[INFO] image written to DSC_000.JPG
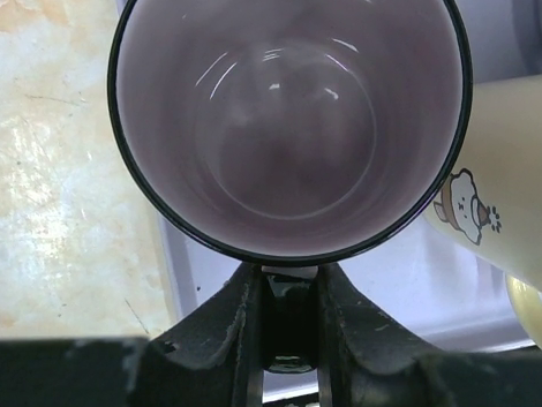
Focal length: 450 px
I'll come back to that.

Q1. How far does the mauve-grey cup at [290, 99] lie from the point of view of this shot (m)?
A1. 0.142

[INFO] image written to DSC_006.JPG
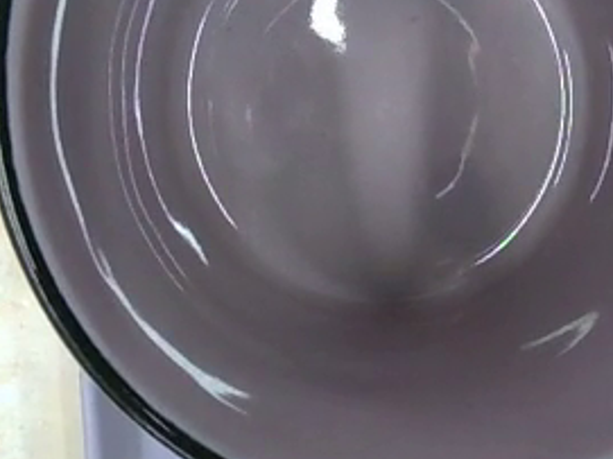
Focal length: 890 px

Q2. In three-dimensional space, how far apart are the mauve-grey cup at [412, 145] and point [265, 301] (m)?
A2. 0.032

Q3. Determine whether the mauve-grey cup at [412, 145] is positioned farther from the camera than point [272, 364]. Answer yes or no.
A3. yes

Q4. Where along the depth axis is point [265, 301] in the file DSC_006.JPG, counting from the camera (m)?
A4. 0.123

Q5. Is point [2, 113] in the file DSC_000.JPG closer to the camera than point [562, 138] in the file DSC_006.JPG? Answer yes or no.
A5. no

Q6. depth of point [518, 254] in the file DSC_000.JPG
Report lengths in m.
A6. 0.134

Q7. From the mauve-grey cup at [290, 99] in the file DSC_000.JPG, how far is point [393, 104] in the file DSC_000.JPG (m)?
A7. 0.034

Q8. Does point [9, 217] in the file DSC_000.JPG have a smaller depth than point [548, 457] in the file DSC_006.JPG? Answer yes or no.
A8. no

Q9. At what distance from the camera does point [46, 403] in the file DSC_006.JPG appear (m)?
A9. 0.179

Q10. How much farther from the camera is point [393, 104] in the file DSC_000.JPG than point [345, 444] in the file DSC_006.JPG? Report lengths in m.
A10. 0.024

